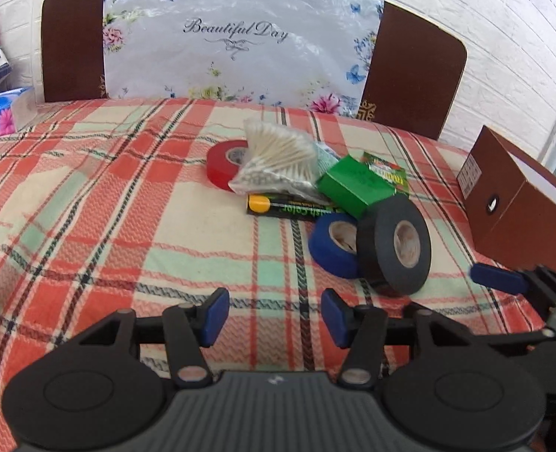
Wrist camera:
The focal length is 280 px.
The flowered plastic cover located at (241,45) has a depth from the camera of 37.8cm.
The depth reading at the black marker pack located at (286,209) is 22.7cm.
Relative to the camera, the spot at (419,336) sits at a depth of 7.4cm.
